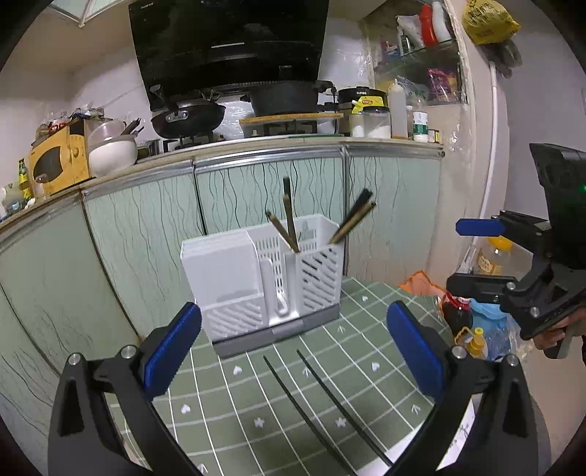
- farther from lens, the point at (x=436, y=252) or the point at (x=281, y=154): point at (x=436, y=252)
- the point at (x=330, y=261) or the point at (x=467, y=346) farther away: point at (x=467, y=346)
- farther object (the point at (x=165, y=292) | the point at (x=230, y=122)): point at (x=230, y=122)
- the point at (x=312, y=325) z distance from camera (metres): 0.38
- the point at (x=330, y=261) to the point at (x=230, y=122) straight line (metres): 1.03
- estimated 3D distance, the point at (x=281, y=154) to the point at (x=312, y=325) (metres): 0.47
